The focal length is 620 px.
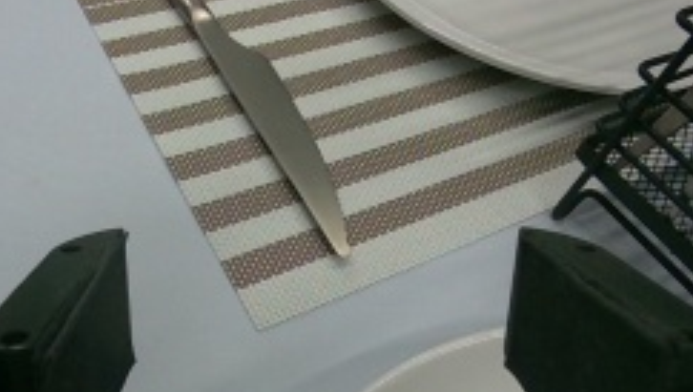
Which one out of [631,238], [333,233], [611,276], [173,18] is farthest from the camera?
[173,18]

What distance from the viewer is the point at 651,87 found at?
0.184 metres

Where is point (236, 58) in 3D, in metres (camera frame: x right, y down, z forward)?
(-0.044, -0.054, 0.243)

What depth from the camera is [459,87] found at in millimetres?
264

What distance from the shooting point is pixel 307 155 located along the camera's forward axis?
0.218 metres

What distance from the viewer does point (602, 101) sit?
0.905ft

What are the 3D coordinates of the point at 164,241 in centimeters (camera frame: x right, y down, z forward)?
(-5.7, 1.4, 18.8)

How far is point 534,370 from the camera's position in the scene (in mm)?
97

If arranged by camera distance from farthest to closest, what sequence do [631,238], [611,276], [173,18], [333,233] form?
[173,18] > [631,238] > [333,233] > [611,276]

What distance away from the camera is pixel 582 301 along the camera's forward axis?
0.281 feet

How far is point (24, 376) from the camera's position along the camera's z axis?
0.061m

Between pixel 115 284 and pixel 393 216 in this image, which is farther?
pixel 393 216

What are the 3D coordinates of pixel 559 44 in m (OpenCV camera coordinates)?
(0.092, -0.066, 0.288)

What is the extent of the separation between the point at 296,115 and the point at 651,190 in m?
0.118

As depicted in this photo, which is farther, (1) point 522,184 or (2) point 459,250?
(1) point 522,184

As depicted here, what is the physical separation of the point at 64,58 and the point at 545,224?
0.618 ft

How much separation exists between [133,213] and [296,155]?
59mm

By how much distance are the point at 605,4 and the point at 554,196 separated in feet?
0.429

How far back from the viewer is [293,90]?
0.243 meters

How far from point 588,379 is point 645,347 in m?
0.012

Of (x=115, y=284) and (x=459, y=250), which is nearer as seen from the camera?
(x=115, y=284)

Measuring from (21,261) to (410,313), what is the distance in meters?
0.118

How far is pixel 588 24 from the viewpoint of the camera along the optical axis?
0.302 meters
